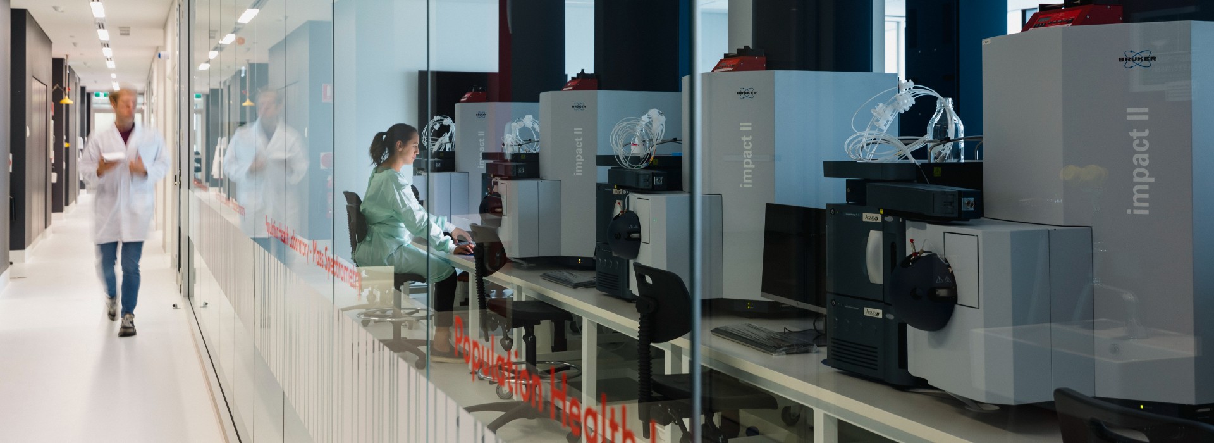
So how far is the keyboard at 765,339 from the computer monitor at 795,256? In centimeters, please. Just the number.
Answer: 61
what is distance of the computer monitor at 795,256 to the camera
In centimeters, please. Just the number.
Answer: 468
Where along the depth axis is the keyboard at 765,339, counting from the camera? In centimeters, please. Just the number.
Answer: 416
